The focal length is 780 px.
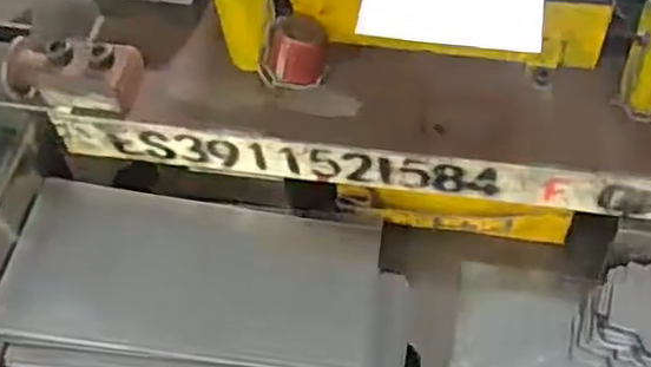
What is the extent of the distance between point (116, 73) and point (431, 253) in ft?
0.923

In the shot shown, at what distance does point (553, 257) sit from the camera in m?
0.635

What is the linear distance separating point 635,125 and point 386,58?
0.191 metres

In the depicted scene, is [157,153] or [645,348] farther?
[157,153]

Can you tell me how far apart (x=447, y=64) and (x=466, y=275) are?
179mm

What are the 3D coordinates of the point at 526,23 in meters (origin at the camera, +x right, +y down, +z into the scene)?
(0.134, -0.107, 0.502)

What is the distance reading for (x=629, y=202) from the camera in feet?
1.775

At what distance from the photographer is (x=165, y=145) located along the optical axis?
1.977 feet

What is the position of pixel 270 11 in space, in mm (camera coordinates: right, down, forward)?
(-37, -125, 567)

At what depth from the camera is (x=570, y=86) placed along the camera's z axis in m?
0.570

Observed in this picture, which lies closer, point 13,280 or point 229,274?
point 13,280

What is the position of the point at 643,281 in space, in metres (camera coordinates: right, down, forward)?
(0.244, 0.075, 0.577)

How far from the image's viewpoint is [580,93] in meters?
0.568

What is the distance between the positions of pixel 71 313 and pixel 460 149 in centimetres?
31.2

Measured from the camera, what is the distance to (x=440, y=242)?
0.650m

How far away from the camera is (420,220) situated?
640 mm

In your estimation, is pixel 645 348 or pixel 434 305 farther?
pixel 434 305

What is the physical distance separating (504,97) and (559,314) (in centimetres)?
18.0

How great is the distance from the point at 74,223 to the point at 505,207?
0.330m

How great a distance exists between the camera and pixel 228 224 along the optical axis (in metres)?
0.674

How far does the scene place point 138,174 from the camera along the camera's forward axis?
721 mm
